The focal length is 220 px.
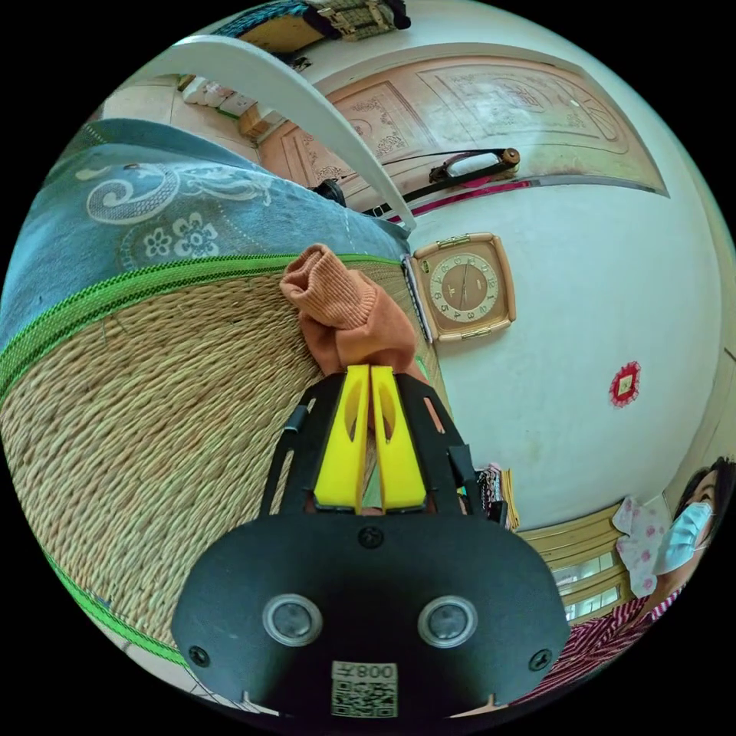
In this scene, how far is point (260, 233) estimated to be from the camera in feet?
0.639

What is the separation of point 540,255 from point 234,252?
1223mm

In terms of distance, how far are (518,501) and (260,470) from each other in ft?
7.200

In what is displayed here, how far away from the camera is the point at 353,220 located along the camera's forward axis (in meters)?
0.453

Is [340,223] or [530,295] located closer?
[340,223]

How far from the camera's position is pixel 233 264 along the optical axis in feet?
0.520

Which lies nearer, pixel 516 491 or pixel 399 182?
pixel 399 182

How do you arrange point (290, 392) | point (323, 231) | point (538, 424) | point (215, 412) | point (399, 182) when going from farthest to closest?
1. point (538, 424)
2. point (399, 182)
3. point (323, 231)
4. point (290, 392)
5. point (215, 412)

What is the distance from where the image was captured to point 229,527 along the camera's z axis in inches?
4.69

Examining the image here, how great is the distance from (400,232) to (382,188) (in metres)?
0.492

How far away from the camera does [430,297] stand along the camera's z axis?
981 mm

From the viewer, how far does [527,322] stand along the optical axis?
91.6 cm

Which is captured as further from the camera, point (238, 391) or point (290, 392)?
point (290, 392)

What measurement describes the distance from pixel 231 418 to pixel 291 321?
5.16 inches

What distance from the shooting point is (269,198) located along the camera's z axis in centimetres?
20.2

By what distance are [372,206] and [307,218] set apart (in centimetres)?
88.4

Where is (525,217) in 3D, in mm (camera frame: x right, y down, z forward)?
(748, -767, 708)

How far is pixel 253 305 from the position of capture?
0.608ft

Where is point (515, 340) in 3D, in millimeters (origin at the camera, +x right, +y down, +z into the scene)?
(758, -188, 976)

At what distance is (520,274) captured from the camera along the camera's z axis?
0.837 m

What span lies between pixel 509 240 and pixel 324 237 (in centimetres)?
96.4

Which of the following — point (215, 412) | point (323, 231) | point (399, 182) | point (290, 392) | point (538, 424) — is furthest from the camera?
point (538, 424)

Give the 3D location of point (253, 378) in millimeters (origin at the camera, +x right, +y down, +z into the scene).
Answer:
(-106, 2, 177)
